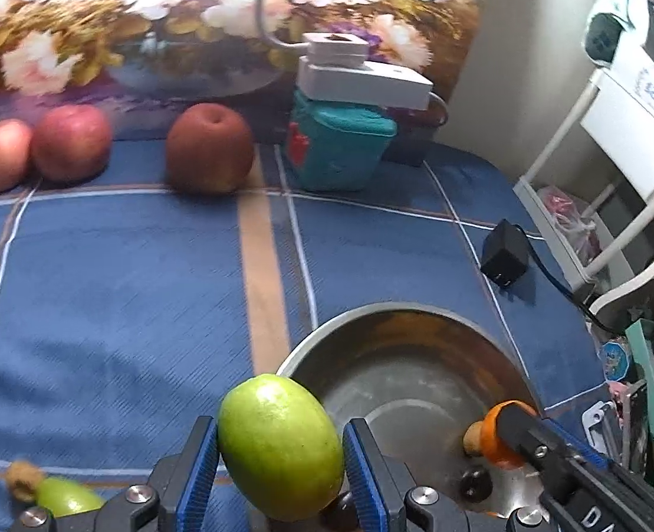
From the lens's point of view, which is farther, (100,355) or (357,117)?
(357,117)

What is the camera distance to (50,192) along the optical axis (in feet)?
0.789

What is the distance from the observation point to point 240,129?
0.881 feet

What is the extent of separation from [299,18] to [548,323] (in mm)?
396

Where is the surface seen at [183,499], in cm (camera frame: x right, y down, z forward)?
(-3.0, 5.0, 6.2)

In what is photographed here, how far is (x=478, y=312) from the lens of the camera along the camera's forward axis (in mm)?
312

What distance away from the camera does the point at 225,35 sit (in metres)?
0.275

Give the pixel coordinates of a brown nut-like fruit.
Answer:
(20, 478)

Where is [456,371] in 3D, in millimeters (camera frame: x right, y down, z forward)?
(101, 76, 256)

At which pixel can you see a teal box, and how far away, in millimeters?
(339, 147), 300 millimeters

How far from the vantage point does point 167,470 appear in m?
0.073

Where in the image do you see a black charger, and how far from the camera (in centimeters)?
[504,260], 33.0 centimeters

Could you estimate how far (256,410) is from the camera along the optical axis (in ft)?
0.314

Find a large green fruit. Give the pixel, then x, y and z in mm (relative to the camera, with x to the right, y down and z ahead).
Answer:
(280, 446), at (-12, 49, 90)

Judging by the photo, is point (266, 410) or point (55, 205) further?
point (55, 205)

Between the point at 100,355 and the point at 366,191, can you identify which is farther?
the point at 366,191

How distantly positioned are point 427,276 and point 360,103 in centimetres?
16.0

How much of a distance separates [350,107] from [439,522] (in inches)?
11.82

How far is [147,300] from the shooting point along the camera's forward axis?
0.211m

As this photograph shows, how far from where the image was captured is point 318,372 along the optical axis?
8.16 inches

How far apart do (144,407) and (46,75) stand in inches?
12.46

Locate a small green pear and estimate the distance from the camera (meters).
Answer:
(68, 496), 0.109 meters

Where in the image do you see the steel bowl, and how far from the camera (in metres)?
[395, 322], 0.240 metres
